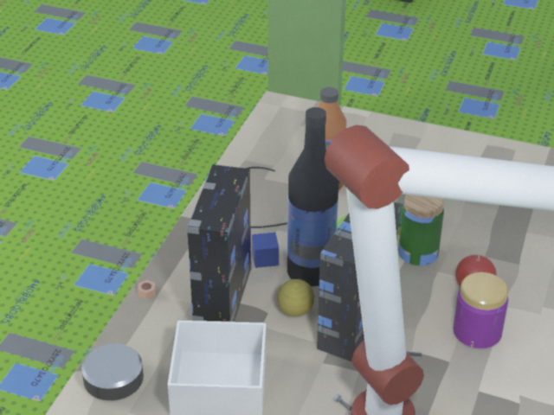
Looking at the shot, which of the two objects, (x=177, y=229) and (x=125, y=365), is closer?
(x=125, y=365)

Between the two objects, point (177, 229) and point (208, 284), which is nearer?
point (208, 284)

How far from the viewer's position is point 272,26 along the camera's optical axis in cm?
322.9

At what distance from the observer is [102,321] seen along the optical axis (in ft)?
9.44

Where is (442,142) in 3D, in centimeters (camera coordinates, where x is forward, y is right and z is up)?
(203.5, 30.6, 12.1)

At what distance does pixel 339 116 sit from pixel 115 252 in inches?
55.24

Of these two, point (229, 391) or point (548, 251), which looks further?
point (548, 251)

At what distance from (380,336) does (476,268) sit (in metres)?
0.37

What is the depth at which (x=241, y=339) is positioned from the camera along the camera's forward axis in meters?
1.59

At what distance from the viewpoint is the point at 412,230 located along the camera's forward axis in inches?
67.64

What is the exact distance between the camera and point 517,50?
13.022 ft

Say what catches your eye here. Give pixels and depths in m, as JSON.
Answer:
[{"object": "jar", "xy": [480, 310], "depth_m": 1.573}, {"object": "block", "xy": [265, 250], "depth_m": 1.739}]

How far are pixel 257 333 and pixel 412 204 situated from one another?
1.069 ft

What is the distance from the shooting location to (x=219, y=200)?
61.96 inches

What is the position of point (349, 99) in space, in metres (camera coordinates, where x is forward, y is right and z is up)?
(3.709, 0.243, 0.363)

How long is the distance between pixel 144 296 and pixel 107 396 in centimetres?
21.4

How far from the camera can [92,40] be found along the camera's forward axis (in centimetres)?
401.2

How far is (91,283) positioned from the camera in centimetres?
299.1
